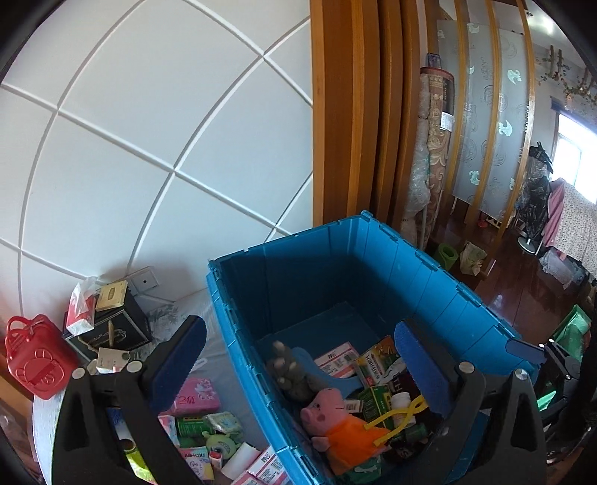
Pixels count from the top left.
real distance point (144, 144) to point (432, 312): 31.7 inches
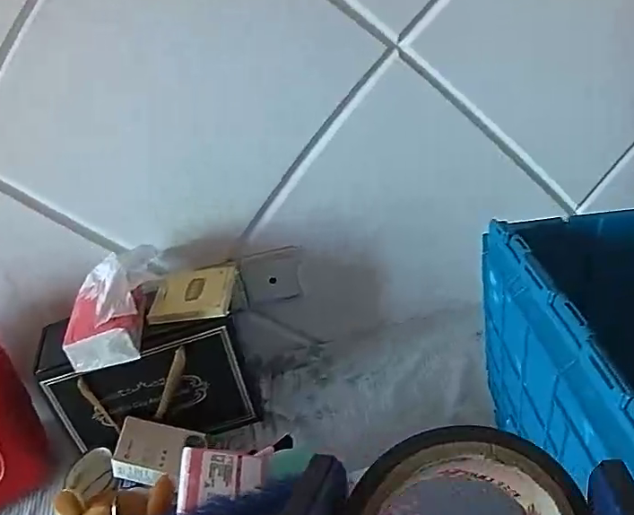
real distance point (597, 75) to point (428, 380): 21.1 inches
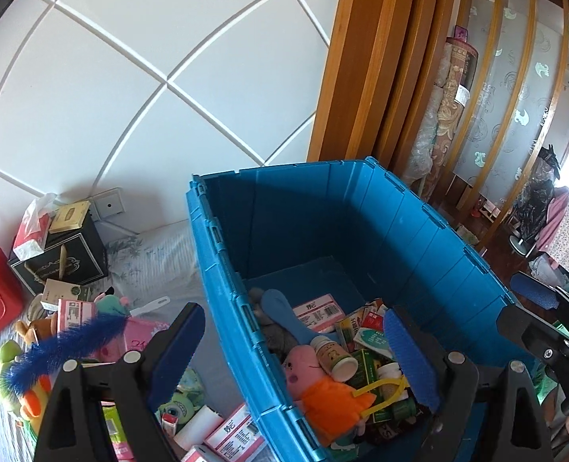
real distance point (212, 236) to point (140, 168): 17.6 inches
